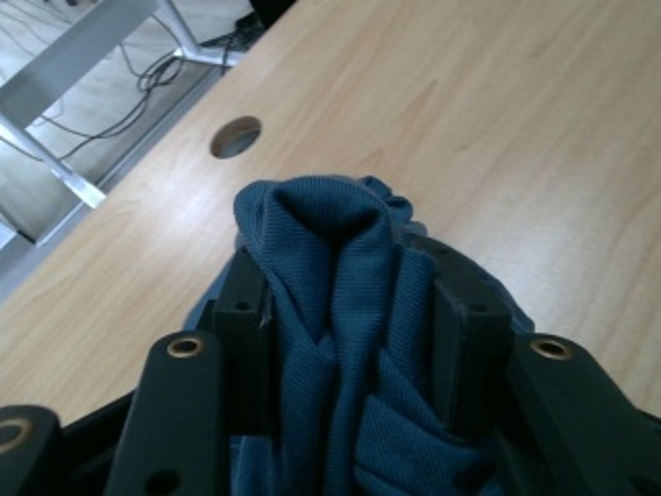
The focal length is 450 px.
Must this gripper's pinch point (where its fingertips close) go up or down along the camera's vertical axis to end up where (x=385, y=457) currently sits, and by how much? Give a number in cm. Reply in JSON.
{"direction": "down", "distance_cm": 3.1}

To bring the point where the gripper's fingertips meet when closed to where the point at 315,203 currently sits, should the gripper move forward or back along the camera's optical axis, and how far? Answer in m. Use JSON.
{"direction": "back", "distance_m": 0.022}

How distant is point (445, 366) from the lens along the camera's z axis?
3.25 inches

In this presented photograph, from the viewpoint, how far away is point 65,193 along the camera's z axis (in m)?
1.651

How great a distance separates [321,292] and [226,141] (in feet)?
1.036

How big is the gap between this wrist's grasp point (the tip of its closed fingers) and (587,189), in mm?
184

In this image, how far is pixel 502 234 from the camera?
0.786 feet

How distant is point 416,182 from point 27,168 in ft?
7.070

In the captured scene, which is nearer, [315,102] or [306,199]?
[306,199]

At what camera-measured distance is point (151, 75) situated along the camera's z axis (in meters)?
1.973

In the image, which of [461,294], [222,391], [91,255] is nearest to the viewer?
[222,391]

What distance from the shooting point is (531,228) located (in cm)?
23.6

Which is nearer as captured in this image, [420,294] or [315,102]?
[420,294]

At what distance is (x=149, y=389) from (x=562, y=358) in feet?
0.206

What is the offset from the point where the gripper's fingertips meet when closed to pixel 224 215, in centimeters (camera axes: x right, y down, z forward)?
(-8.1, -3.0, 20.8)

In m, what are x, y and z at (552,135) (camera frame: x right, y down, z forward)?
(0.127, -0.065, 0.265)

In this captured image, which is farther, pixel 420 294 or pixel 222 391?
pixel 420 294

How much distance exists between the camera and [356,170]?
0.302 metres

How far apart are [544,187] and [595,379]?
202mm

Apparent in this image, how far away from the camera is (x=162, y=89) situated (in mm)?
1862

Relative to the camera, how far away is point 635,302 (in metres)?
0.200

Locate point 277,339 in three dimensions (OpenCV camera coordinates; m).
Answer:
(-0.010, 0.017, 0.084)

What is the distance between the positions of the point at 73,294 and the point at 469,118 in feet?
1.027

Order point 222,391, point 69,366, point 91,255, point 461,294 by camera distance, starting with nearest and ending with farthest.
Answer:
point 222,391
point 461,294
point 69,366
point 91,255

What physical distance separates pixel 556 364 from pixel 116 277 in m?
0.320

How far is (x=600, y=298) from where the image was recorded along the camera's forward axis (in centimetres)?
20.6

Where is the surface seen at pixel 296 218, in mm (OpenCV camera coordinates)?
(-7, -6, 92)
